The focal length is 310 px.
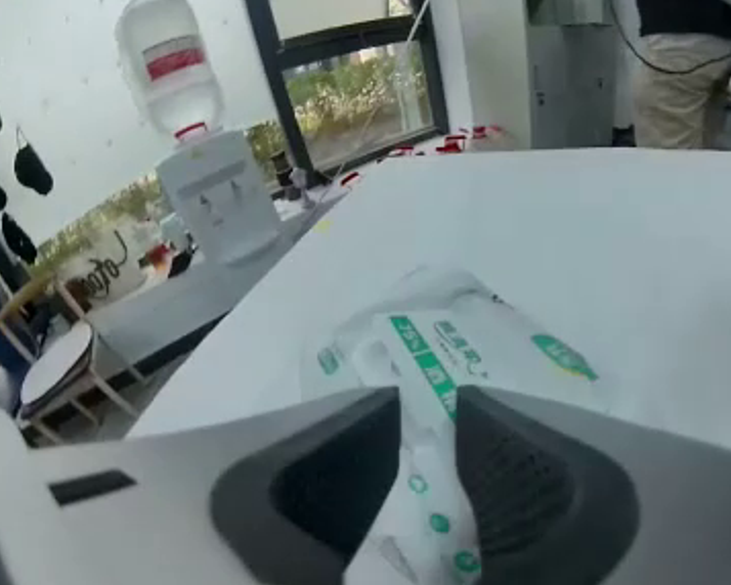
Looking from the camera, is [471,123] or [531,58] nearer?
[531,58]

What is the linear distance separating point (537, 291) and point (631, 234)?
0.117m

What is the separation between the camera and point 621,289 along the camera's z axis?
0.580ft

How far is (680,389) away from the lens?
0.385 ft

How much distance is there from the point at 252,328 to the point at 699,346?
13.15 inches

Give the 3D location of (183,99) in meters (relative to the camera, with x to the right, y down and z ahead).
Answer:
(-0.611, -0.578, 0.816)

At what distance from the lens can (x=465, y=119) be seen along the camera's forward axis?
1.531 metres

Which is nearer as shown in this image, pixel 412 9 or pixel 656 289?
pixel 656 289

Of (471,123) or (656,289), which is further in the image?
(471,123)

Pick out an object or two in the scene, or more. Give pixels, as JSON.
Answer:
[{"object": "white-and-green plastic wet wipes pack", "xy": [445, 361]}, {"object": "bench", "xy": [725, 264]}]

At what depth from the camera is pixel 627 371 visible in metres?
0.140

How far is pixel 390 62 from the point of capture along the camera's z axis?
58.23 inches

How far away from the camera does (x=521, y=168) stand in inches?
13.84

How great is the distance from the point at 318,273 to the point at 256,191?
2.763 feet

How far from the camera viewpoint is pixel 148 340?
4.625ft

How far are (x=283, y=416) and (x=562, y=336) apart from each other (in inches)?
6.68

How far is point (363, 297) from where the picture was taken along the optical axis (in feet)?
0.858

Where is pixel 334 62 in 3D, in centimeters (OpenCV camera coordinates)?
(-21.2, -120.8, 137.2)
